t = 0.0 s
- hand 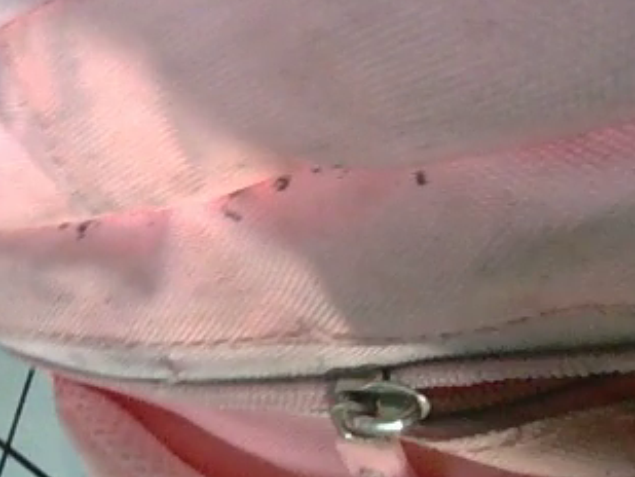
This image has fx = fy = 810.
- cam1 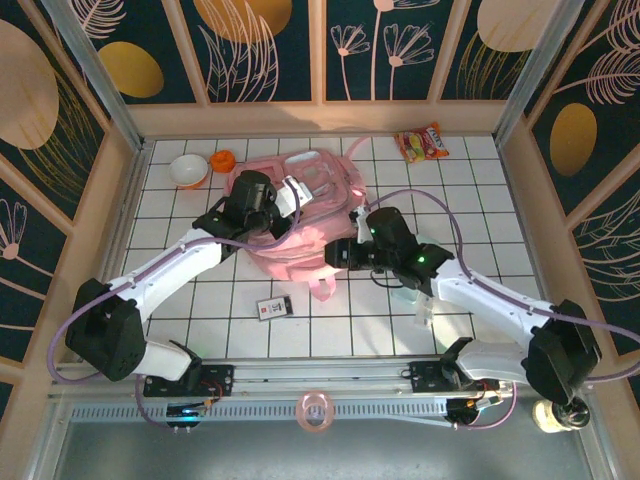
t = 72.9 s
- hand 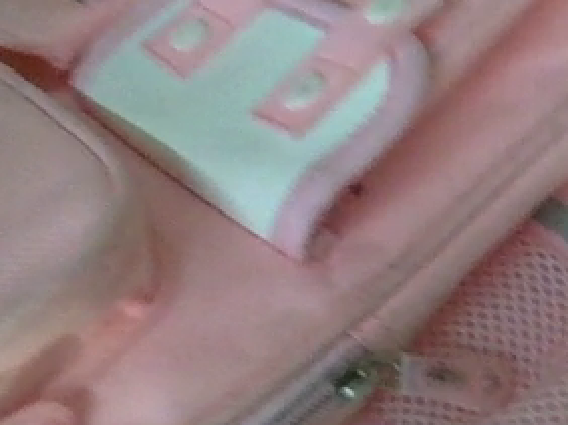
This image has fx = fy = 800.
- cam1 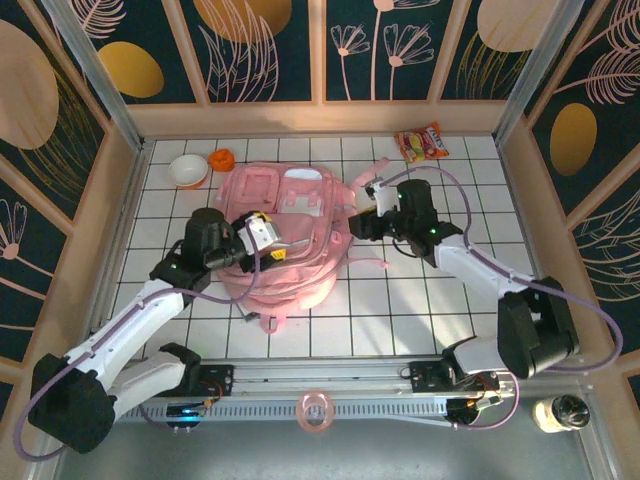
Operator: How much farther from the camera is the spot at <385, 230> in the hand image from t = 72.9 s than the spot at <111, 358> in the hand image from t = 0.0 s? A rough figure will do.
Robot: 7 cm.
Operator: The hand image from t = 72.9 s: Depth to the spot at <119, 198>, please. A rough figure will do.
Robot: 21 cm.
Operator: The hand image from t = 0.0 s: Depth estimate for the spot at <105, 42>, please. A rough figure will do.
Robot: 10 cm.
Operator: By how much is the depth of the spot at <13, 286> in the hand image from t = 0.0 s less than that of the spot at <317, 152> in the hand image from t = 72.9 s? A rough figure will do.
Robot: 8 cm.
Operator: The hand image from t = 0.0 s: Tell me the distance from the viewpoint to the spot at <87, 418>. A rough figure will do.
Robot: 17 cm.
